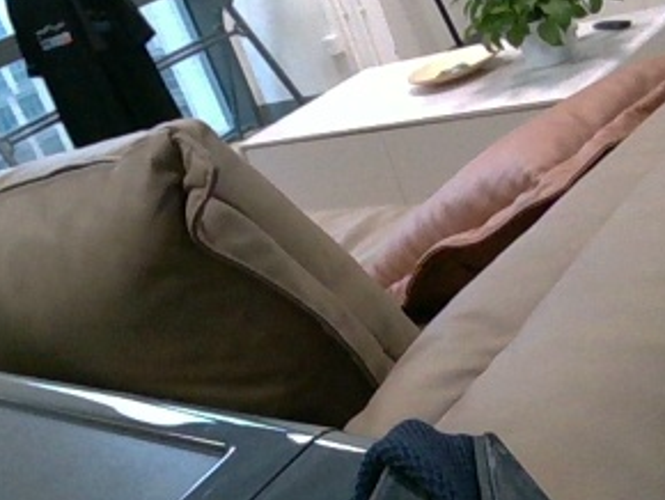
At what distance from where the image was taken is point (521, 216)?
0.940m

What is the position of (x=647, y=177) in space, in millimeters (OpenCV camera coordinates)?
(247, -56, 715)

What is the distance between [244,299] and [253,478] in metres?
0.389

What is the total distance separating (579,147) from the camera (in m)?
0.998

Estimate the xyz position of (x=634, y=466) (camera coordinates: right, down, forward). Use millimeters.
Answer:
(139, 100, 416)

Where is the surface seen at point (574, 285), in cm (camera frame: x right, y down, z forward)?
(15.5, 2.3, 58.4)

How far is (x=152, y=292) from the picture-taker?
641 millimetres

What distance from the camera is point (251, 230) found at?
635 mm

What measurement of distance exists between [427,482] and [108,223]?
574mm

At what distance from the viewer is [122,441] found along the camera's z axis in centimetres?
32.4

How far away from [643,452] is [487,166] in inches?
27.21

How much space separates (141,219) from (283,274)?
0.348ft

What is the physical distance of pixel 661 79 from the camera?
1155 mm

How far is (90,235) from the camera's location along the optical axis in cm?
64.9

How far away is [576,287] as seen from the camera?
57.7cm

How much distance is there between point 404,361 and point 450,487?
1.774ft

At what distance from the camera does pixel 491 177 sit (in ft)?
3.442
